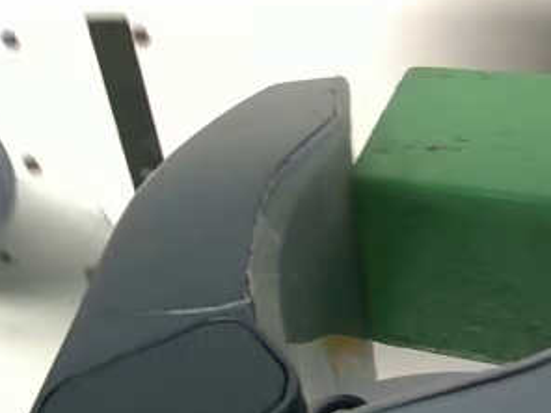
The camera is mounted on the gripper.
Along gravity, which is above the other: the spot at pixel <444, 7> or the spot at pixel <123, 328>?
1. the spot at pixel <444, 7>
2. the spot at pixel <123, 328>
2

